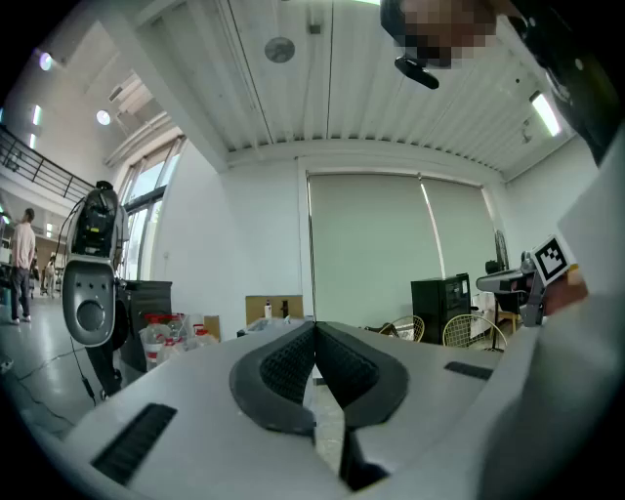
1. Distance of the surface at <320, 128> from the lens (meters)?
1.52 meters
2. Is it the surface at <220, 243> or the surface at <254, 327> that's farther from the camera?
the surface at <220, 243>
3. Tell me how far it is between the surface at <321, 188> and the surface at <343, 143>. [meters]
0.68 meters
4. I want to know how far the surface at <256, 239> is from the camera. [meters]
1.57 meters
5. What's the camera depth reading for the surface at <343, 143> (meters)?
1.66 meters
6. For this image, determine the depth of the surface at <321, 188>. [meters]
1.84 meters
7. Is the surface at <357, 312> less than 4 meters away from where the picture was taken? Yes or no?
yes
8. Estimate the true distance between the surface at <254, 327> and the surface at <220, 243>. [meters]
1.07 meters
